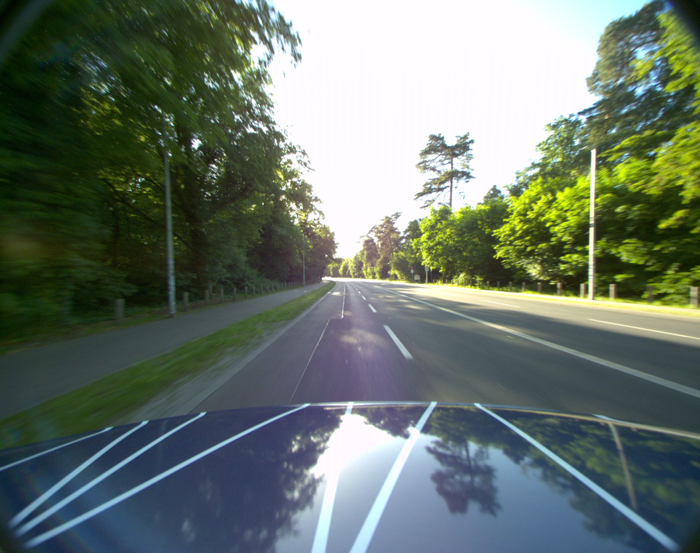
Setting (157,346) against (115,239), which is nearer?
(157,346)

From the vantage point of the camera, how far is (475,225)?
2863 cm

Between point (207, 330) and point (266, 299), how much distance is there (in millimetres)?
10841

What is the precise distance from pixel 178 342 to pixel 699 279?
20131mm

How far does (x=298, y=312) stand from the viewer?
460 inches

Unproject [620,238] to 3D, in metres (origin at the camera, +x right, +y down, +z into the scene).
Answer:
(15.04, -2.29, 13.76)

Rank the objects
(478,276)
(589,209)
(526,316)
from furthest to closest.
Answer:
1. (478,276)
2. (589,209)
3. (526,316)

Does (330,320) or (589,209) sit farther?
(589,209)

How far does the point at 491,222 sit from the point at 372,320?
83.4ft

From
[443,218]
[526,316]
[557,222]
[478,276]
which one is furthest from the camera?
[443,218]

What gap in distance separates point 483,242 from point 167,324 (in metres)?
29.5

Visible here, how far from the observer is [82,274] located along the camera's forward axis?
265 inches

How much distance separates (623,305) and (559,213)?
6.86 meters

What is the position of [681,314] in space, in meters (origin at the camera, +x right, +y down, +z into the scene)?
(12.64, 1.35, 9.42)

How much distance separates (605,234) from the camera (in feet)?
53.3

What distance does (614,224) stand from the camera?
45.8 ft

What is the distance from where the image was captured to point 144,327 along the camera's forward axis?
8.54 metres

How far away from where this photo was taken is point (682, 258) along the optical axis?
11370 millimetres

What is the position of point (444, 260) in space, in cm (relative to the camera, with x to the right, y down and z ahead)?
(1268, -255, 3361)

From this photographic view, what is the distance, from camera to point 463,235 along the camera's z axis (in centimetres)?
3139

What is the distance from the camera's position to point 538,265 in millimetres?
18726

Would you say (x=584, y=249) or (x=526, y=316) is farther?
(x=584, y=249)

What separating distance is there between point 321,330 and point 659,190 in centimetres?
1712
